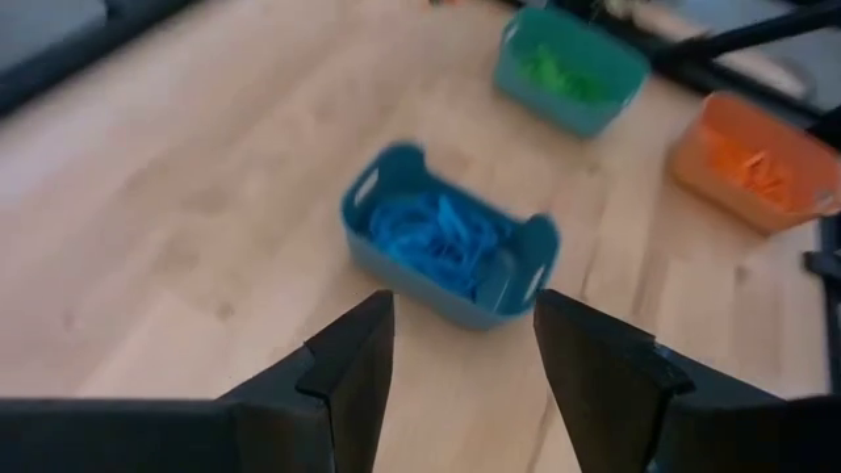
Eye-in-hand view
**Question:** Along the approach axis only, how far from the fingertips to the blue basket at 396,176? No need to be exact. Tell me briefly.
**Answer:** 25 centimetres in the pointing direction.

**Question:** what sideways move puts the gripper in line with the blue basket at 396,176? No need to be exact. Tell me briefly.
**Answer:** 3 centimetres left, roughly.

